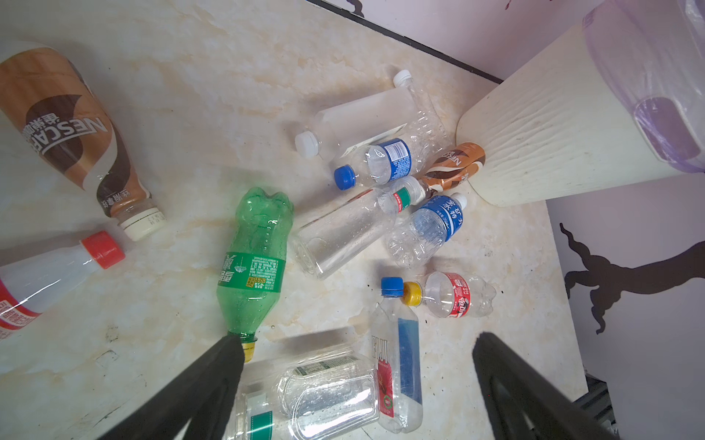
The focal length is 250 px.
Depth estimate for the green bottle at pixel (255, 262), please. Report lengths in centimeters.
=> 23.9 cm
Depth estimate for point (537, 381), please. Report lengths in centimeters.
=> 6.8 cm
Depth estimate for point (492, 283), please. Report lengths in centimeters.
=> 47.5 cm
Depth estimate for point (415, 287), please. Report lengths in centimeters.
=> 33.9 cm
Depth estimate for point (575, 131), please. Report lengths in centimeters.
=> 30.0 cm
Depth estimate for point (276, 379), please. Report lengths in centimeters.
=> 27.8 cm
